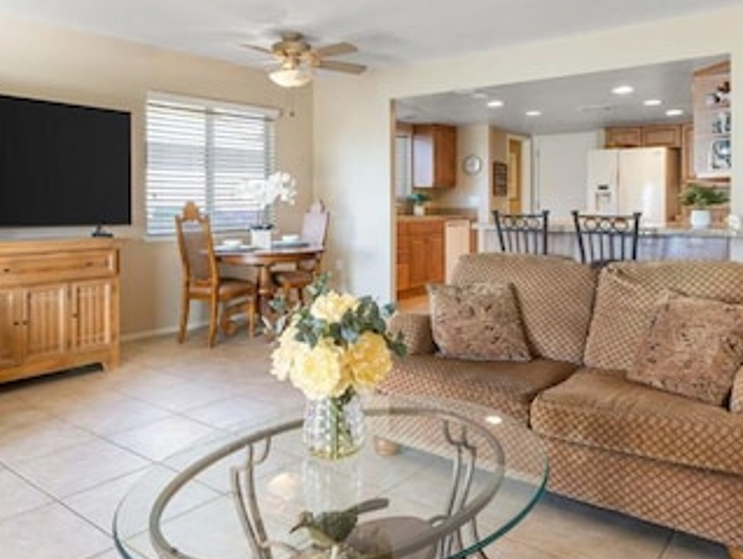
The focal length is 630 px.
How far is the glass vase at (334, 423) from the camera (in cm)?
174.5
